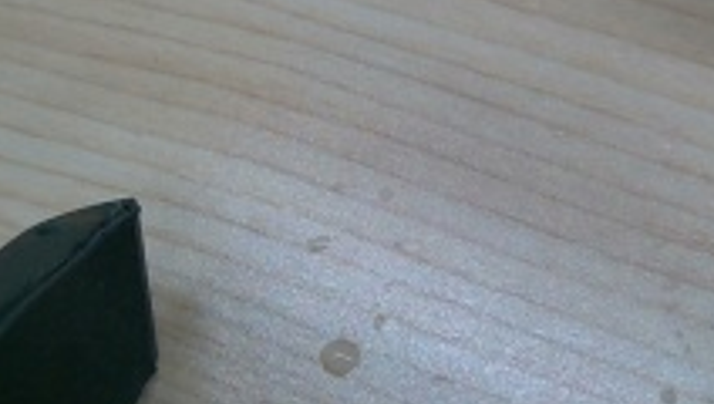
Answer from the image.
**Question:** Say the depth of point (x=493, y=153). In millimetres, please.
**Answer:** ~110 millimetres.

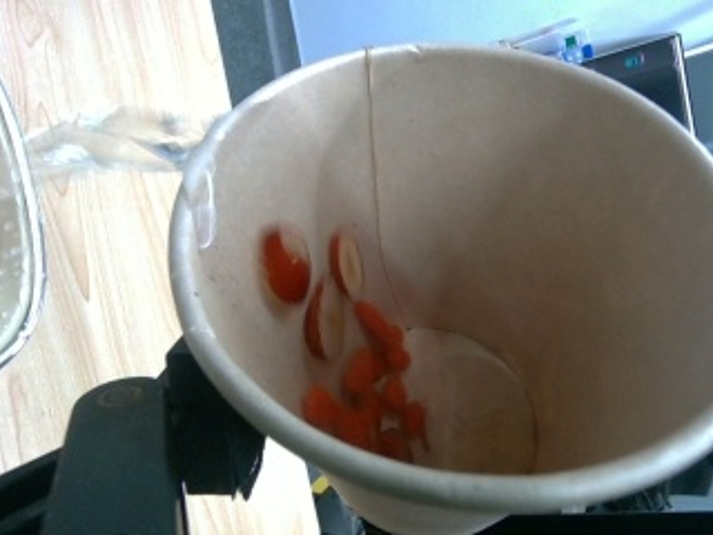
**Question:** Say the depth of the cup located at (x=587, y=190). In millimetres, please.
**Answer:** ~95 millimetres.

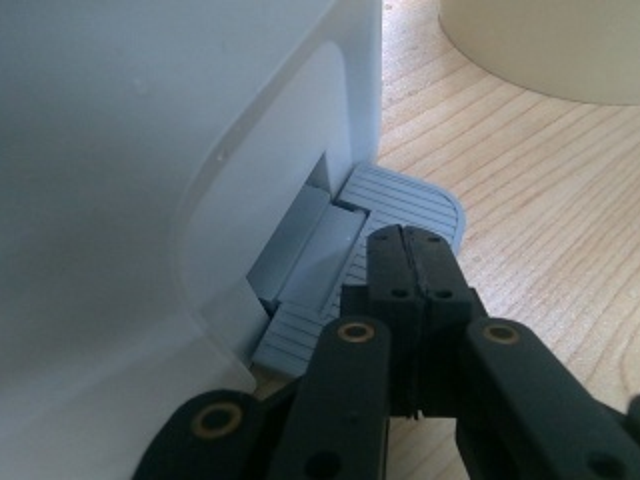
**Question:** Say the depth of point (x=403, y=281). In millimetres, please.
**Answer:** ~81 millimetres.

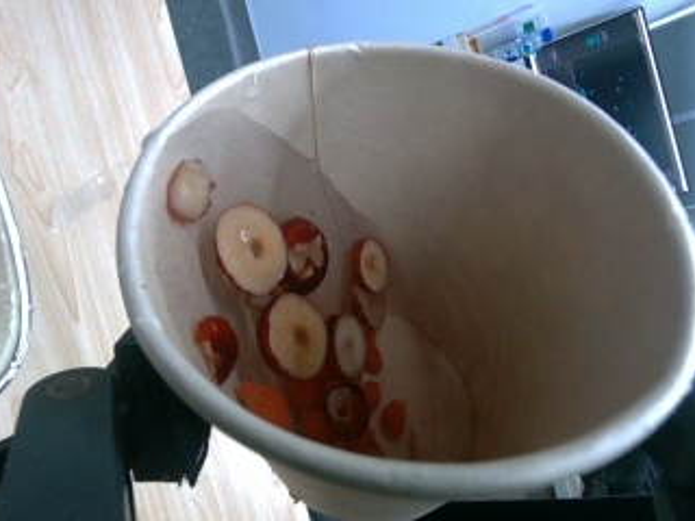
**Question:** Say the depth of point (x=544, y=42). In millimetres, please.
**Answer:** ~1610 millimetres.

